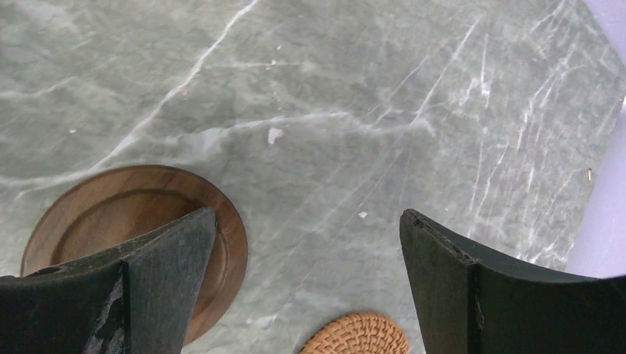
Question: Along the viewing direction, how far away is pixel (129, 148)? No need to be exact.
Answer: 14 cm

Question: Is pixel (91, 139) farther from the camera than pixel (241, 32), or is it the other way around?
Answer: Pixel (241, 32)

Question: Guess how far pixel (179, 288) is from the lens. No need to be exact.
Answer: 11 cm

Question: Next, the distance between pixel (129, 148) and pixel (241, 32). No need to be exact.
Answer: 8 cm

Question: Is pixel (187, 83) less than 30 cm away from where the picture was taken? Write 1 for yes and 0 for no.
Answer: 1

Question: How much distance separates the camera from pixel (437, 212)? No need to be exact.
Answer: 23 cm

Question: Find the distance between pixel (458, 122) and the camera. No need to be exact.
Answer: 23 cm

